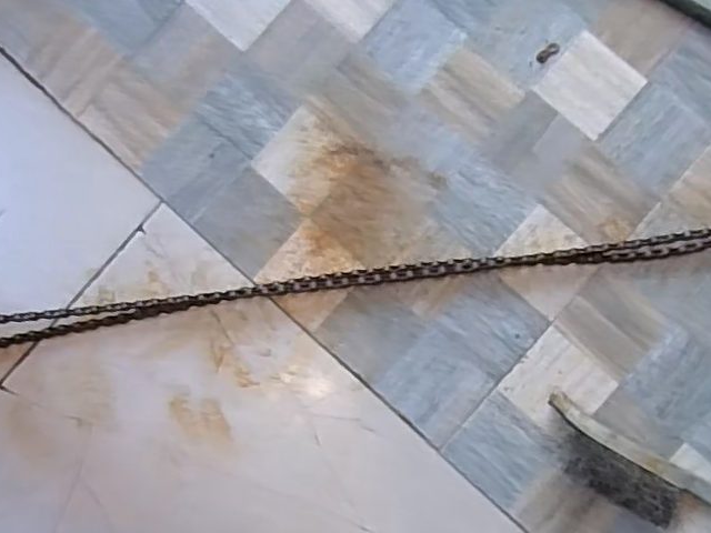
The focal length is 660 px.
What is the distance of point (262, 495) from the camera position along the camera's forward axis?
20.52 inches

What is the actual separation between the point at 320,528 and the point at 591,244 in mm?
307

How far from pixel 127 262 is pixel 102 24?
19.7cm

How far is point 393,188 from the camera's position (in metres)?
0.534

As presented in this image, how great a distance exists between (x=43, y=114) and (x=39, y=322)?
0.171 metres

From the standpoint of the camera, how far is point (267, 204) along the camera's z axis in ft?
1.759

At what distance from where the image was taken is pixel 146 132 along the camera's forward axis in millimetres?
540

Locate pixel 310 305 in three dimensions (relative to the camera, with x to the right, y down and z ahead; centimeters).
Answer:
(-3.6, 3.2, 53.0)

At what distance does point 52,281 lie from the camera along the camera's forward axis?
1.769ft

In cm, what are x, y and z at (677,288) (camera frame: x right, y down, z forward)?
(25.2, 1.7, 52.4)

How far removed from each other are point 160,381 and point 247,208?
0.156 meters

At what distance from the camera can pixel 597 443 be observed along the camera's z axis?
50.2 cm

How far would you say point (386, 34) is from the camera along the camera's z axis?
1.771 feet

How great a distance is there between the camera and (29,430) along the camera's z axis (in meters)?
0.528

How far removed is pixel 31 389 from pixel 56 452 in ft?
0.178

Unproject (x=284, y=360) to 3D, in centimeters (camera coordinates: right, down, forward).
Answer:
(-5.6, 7.5, 52.9)

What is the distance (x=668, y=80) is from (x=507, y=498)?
35.3cm

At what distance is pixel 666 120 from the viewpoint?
20.92 inches
